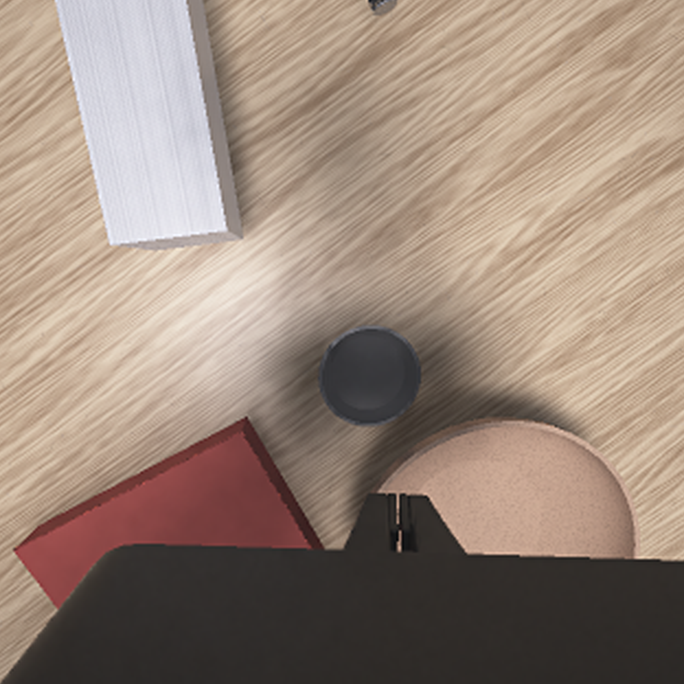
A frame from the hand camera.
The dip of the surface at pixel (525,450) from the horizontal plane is 35 degrees.
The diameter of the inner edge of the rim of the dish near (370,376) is 1.8 in.
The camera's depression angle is 81 degrees.
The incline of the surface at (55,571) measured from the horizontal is 0 degrees.
